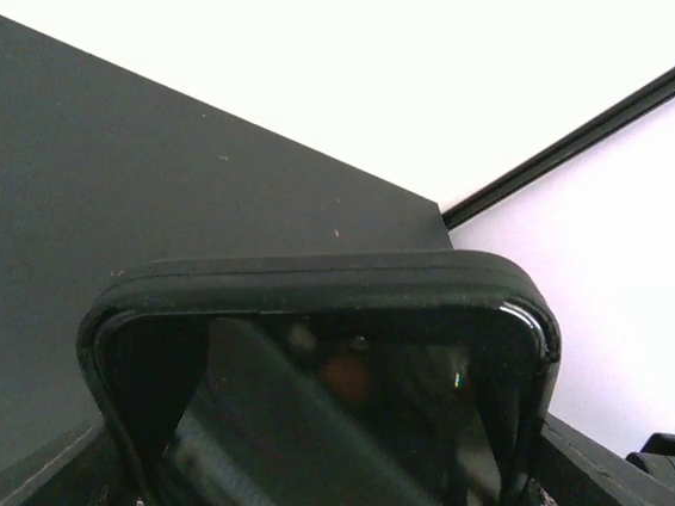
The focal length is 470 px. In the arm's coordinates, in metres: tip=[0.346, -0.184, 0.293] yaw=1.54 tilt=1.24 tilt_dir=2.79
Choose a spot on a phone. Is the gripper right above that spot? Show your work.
Phone: at (329, 403)
Where the gripper would land: (325, 432)
Error right in the image: about -0.009 m
Error up in the image: about 0.000 m
Image right, in the arm's axes = (cos(yaw), sin(yaw)) = (cos(1.54), sin(1.54)) = (0.031, 1.000)
Image up, in the arm's axes = (-sin(yaw), cos(yaw)) = (-1.000, 0.031)
Move = error right * image right + error up * image up = -0.009 * (0.031, 1.000) + 0.000 * (-1.000, 0.031) = (0.000, -0.009) m
Goal = tip + move = (0.346, -0.184) + (0.000, -0.009) = (0.346, -0.193) m
Distance to move = sqrt(0.000^2 + (-0.009)^2) = 0.009 m
Lined up (within 0.02 m)? 0.009 < 0.02, so yes
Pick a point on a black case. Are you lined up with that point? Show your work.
Black case: at (449, 278)
Where the gripper would land: (325, 432)
Error right in the image: about -0.010 m, after correcting for the viewing angle (in raw pixels, the point is right of the landing spot)
Error up in the image: about 0.012 m
Image right, in the arm's axes = (cos(yaw), sin(yaw)) = (cos(1.54), sin(1.54)) = (0.031, 1.000)
Image up, in the arm's axes = (-sin(yaw), cos(yaw)) = (-1.000, 0.031)
Move = error right * image right + error up * image up = -0.010 * (0.031, 1.000) + 0.012 * (-1.000, 0.031) = (-0.012, -0.010) m
Goal = tip + move = (0.346, -0.184) + (-0.012, -0.010) = (0.334, -0.194) m
Distance to move = sqrt((-0.012)^2 + (-0.010)^2) = 0.016 m
Lined up (within 0.02 m)? 0.016 < 0.02, so yes
